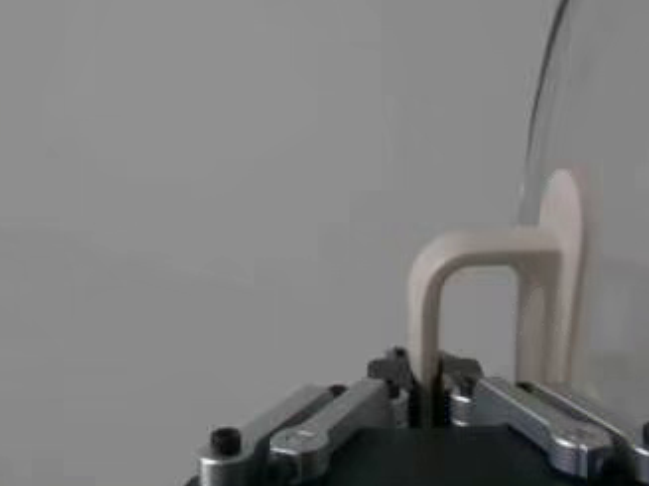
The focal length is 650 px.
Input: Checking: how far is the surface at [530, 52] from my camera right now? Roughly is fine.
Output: approx. 55 cm
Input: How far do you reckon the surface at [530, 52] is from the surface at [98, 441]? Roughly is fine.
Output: approx. 68 cm
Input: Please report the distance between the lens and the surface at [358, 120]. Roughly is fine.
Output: approx. 61 cm
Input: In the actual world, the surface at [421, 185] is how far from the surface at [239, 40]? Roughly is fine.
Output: approx. 22 cm
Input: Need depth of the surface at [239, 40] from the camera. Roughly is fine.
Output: approx. 60 cm
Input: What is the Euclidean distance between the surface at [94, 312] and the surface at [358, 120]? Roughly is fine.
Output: approx. 39 cm
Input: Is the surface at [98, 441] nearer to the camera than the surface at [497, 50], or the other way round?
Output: the surface at [497, 50]
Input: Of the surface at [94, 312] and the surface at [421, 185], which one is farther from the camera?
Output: the surface at [94, 312]
